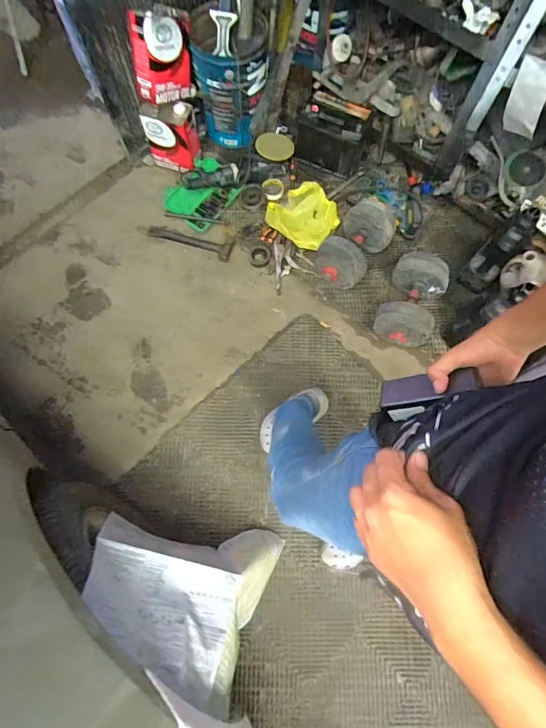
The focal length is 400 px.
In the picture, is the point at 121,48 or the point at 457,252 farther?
the point at 457,252

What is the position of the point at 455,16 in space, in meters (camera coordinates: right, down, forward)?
(0.534, -1.021, 1.160)

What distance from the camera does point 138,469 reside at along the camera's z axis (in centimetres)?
125.2

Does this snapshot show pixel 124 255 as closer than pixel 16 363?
No

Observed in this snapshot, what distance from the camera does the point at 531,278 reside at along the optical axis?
3.940 feet

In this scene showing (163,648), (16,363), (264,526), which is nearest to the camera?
(163,648)

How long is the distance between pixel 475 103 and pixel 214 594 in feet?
5.125

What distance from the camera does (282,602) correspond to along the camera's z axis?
3.793 feet

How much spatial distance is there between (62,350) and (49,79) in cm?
135.8

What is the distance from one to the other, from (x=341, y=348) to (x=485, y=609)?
3.851 feet

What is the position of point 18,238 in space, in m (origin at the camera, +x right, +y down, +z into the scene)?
(-0.973, -0.478, 1.512)

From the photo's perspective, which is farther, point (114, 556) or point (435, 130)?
point (435, 130)

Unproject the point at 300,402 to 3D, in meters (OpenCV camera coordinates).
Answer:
(0.078, 0.110, 1.141)

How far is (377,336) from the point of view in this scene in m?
1.434

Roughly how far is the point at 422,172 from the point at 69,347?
1496mm

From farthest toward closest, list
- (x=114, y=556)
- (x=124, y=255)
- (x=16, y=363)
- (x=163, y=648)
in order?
(x=124, y=255) → (x=16, y=363) → (x=114, y=556) → (x=163, y=648)

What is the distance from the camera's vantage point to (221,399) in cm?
132.9

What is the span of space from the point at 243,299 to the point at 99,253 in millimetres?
561

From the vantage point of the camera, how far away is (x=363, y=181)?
1.583 meters

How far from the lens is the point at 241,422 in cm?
130.7

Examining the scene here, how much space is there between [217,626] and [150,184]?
161.9cm

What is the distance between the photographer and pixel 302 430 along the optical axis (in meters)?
0.927

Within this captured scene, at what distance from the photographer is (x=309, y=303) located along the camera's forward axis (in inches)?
57.89
